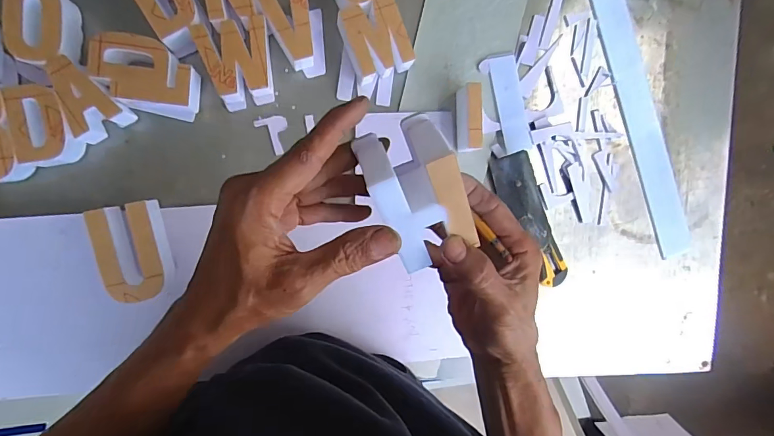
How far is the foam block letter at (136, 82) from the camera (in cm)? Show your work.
Edge pixels: (87, 60), (200, 87)
Real size ≈ 13.7 cm
Size in pixels = √((200 − 87)² + (87 − 60)²) = 116 px
Focal length ≈ 420 px
Distance from the camera = focal length × real size / size in pixels = 420 × 13.7 / 116 = 49.6 cm
